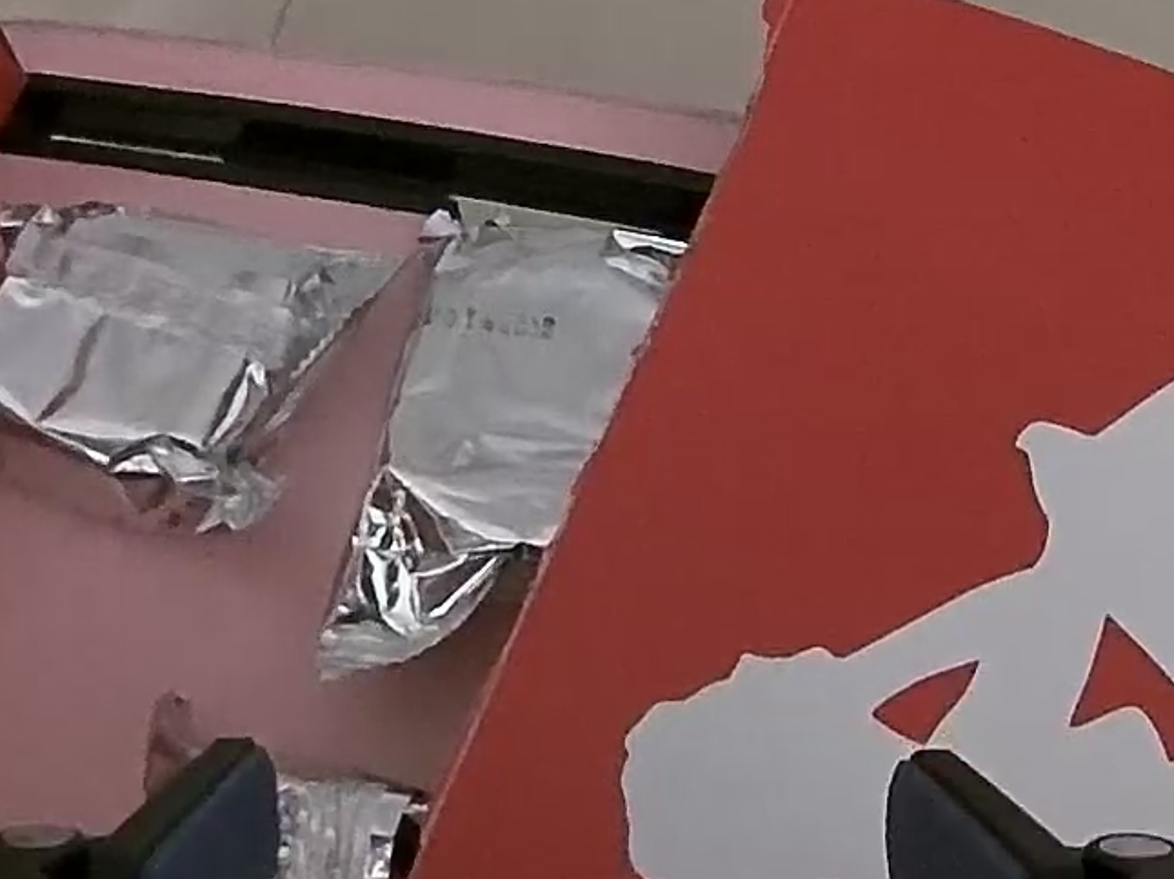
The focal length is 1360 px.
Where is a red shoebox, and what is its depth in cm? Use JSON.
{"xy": [1074, 416], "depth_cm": 21.8}
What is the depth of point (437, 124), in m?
0.300
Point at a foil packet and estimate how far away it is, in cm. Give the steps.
Location: (540, 311)
Edges: (397, 662), (574, 220)
Span in pixels = √((574 - 397)² + (662 - 220)²) = 476 px
True span ≈ 8.9 cm
Depth = focal length × true span / span in pixels = 1360 × 8.9 / 476 = 25.4 cm
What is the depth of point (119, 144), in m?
0.306
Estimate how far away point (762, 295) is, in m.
0.229
